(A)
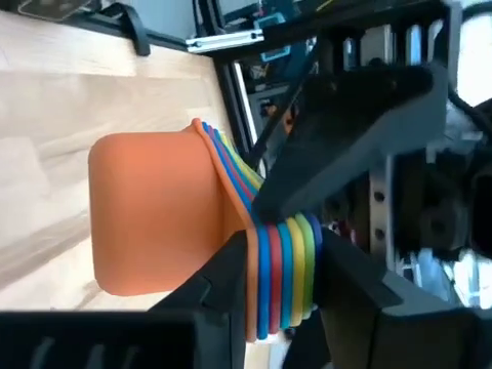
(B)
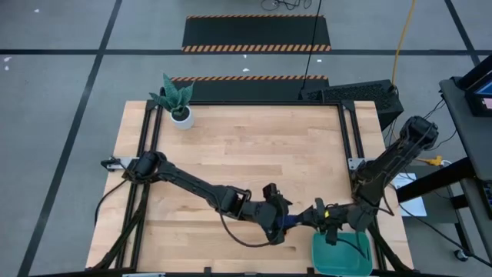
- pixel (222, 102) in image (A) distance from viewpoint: 0.662 metres
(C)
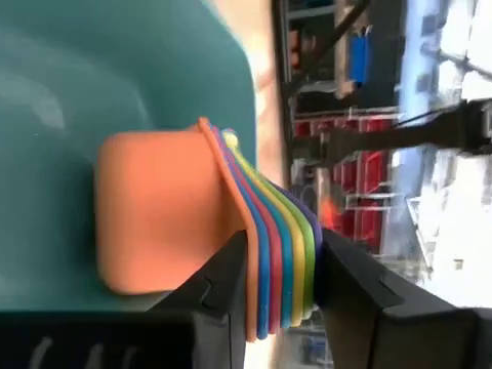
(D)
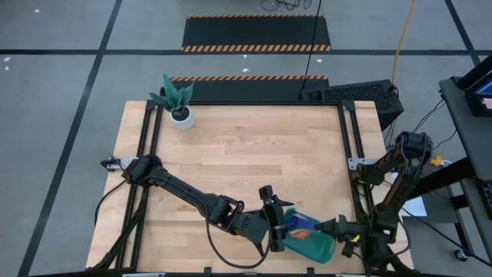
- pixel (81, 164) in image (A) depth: 0.286 metres
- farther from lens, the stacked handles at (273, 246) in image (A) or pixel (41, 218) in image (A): pixel (41, 218) in image (A)
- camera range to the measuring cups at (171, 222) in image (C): 0.121 metres
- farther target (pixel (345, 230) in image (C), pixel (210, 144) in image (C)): pixel (345, 230) in image (C)
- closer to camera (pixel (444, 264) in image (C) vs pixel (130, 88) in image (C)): pixel (130, 88) in image (C)
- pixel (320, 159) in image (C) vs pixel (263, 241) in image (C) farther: pixel (320, 159) in image (C)
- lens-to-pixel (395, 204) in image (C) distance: 4.617 metres
